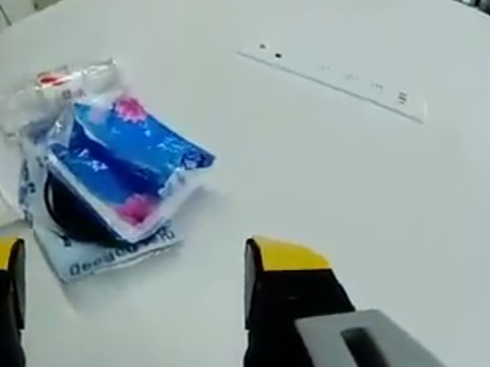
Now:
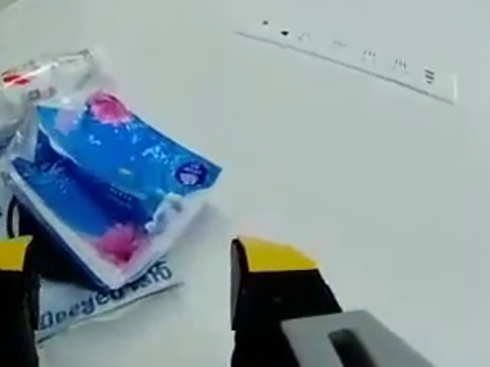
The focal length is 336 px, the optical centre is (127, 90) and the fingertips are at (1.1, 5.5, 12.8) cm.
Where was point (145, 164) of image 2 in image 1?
[158, 153]
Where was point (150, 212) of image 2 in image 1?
[162, 181]
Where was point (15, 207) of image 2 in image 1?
[50, 183]
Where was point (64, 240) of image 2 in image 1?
[92, 207]
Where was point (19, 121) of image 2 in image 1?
[54, 115]
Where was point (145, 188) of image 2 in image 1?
[158, 164]
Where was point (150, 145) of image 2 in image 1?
[162, 139]
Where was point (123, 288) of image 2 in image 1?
[137, 243]
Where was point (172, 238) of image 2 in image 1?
[176, 205]
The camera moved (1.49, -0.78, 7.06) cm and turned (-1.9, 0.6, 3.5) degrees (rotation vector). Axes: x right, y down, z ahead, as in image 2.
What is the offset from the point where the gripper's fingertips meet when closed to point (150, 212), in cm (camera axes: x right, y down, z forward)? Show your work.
Match in image 1: (162, 181)
Lens distortion: small
Without the rotation = (162, 181) rotated by (1.9, -0.6, -3.5) degrees = (163, 167)
Parallax in y = 167 - 212 = -45 px
Pixels from centre = 167 - 90 = 77 px
Depth = (focal length × move down - pixels from centre × move ahead) / parallax = (336 × (-0.78) - 77 × 7.06) / (-45) = (-262.08 - 543.62) / (-45) = -805.7 / (-45) = 17.9 cm
Right of the camera ≈ 1.3 cm
Down from the camera ≈ 6.8 cm
From the fingertips = (right, down, depth) - fingertips = (1.3, 6.8, 17.9) - (1.1, 5.5, 12.8) = (0.2, 1.3, 5.1) cm
Would the fingertips close on that exact spot? no
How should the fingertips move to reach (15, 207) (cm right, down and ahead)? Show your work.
Match in image 1: (50, 183)
Lens distortion: too large to triangulate
Estimated depth ≈ 24.4 cm
Right of the camera ≈ -8.9 cm
Down from the camera ≈ 9.3 cm
From the fingertips = (right, down, depth) - fingertips = (-8.9, 9.3, 24.4) - (1.1, 5.5, 12.8) = (-10.0, 3.8, 11.6) cm
Would the fingertips close on that exact spot? no
